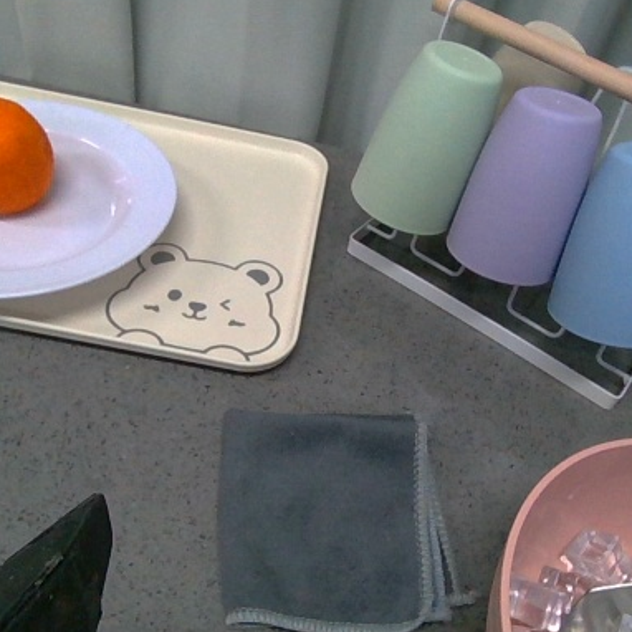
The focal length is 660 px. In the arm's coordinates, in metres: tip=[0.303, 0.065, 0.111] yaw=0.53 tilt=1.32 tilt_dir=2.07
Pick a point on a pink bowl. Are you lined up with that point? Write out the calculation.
Pink bowl: at (611, 487)
Spot straight below the gripper: below the picture
Offset right in the picture ≈ 0.155 m
Offset up in the picture ≈ 0.130 m
Picture right, in the arm's axes = (cos(yaw), sin(yaw)) = (cos(0.53), sin(0.53)) = (0.863, 0.506)
Picture up, in the arm's axes = (-sin(yaw), cos(yaw)) = (-0.506, 0.863)
Move = offset right × picture right + offset up × picture up = 0.155 × (0.863, 0.506) + 0.130 × (-0.506, 0.863) = (0.068, 0.191) m
New position = tip + move = (0.303, 0.065) + (0.068, 0.191) = (0.371, 0.256) m
Length of the move = √(0.068² + 0.191²) = 0.203 m
Lined up (within 0.02 m)? 0.203 ≥ 0.02, so no
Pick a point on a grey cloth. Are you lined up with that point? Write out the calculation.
Grey cloth: at (333, 541)
Spot straight below the gripper: below the picture
Offset right in the picture ≈ 0.029 m
Offset up in the picture ≈ 0.125 m
Picture right, in the arm's axes = (cos(yaw), sin(yaw)) = (cos(0.53), sin(0.53)) = (0.863, 0.506)
Picture up, in the arm's axes = (-sin(yaw), cos(yaw)) = (-0.506, 0.863)
Move = offset right × picture right + offset up × picture up = 0.029 × (0.863, 0.506) + 0.125 × (-0.506, 0.863) = (-0.038, 0.123) m
New position = tip + move = (0.303, 0.065) + (-0.038, 0.123) = (0.265, 0.188) m
Length of the move = √((-0.038)² + 0.123²) = 0.129 m
Lined up (within 0.02 m)? 0.129 ≥ 0.02, so no
